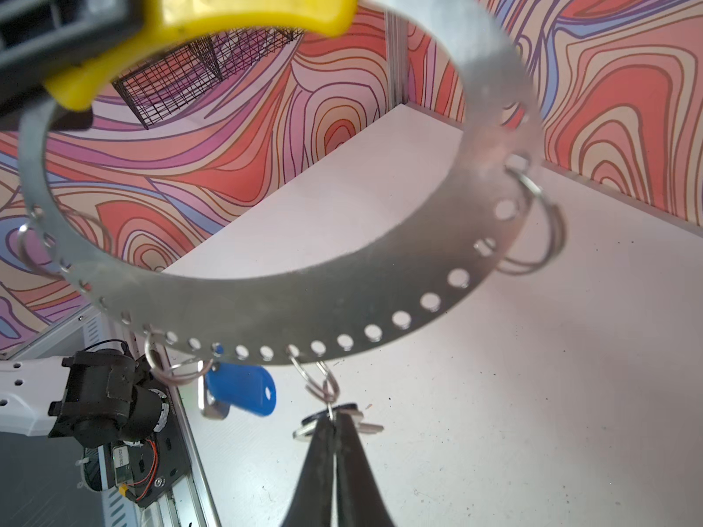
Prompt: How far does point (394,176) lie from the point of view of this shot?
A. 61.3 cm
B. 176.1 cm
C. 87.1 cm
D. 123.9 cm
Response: A

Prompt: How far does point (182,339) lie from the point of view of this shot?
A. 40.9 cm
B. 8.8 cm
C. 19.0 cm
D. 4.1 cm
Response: B

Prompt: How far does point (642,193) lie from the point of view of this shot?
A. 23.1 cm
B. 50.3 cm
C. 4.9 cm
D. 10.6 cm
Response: B

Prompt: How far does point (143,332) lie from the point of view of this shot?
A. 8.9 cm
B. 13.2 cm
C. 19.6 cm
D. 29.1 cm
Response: A

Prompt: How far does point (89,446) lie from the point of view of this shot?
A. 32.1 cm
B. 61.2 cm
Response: A

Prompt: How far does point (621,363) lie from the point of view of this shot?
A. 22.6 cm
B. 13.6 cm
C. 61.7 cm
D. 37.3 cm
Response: D

